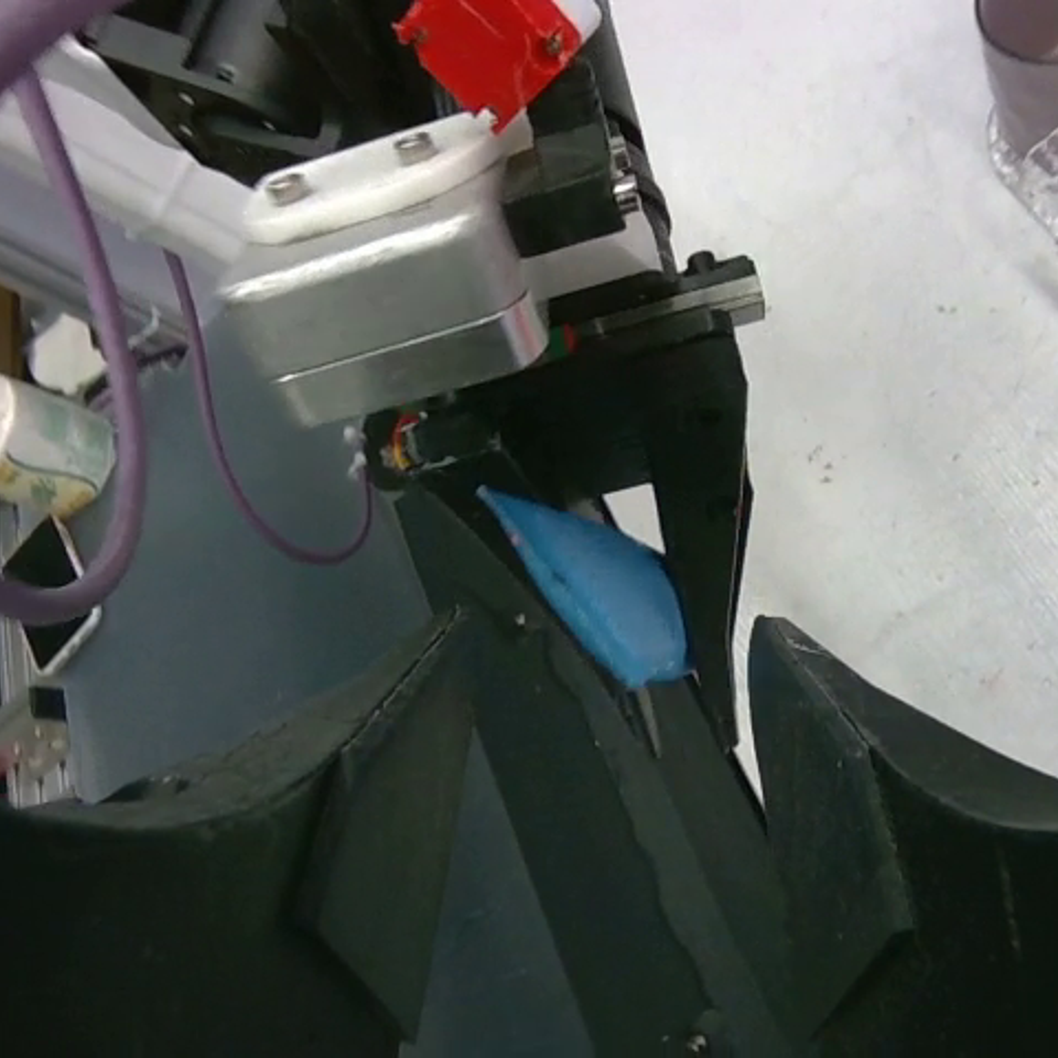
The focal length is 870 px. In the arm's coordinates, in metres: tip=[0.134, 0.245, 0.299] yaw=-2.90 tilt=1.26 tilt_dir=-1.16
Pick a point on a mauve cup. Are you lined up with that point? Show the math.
Mauve cup: pixel (1039, 49)
Going straight down, the gripper lands at: (924, 760)
Offset right in the image ≈ 0.102 m
Offset up in the image ≈ 0.316 m
Image right, in the arm's axes = (cos(yaw), sin(yaw)) = (cos(-2.90), sin(-2.90)) = (-0.971, -0.239)
Image up, in the arm's axes = (-sin(yaw), cos(yaw)) = (0.239, -0.971)
Move = offset right × image right + offset up × image up = 0.102 × (-0.971, -0.239) + 0.316 × (0.239, -0.971) = (-0.024, -0.331) m
Target = tip + move = (0.134, 0.245) + (-0.024, -0.331) = (0.110, -0.086) m
Distance to move = √((-0.024)² + (-0.331)²) = 0.332 m
Lined up (within 0.02 m)? 0.332 ≥ 0.02, so no
